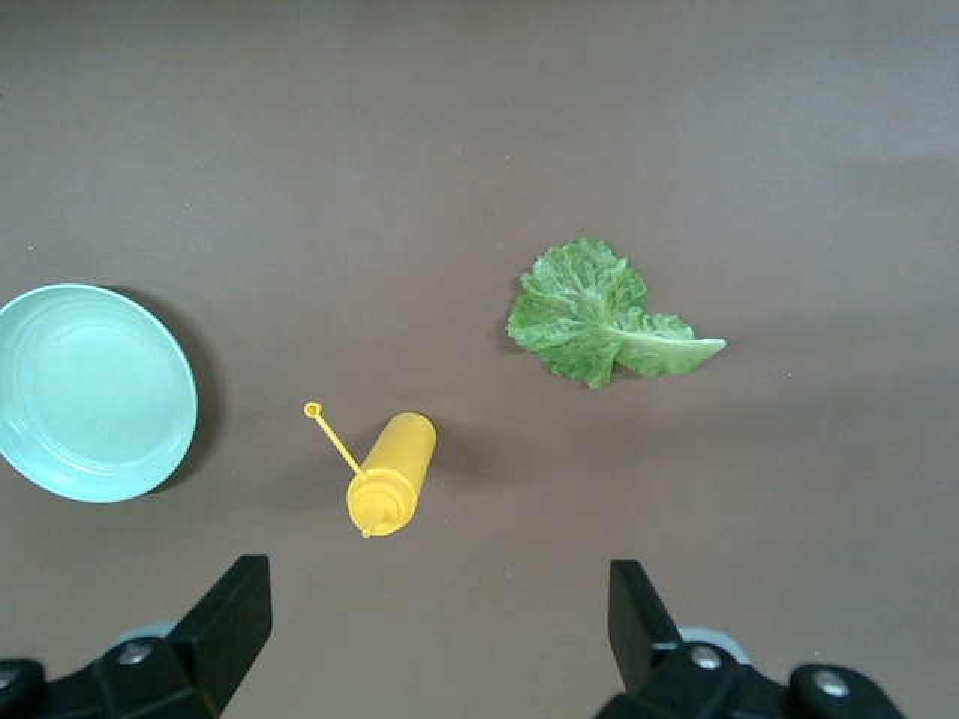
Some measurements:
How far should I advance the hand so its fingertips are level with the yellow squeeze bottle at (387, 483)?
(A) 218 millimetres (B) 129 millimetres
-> A
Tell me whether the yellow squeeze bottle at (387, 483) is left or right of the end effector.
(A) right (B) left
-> B
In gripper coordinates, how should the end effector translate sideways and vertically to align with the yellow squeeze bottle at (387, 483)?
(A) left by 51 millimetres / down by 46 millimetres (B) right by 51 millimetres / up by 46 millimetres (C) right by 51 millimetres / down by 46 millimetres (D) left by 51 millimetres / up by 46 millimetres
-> A
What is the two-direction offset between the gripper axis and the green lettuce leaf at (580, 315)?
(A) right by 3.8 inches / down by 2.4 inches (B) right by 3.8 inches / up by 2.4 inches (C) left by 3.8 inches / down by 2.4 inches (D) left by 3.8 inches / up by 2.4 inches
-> B
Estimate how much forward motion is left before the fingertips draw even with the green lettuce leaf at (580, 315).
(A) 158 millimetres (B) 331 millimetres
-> B
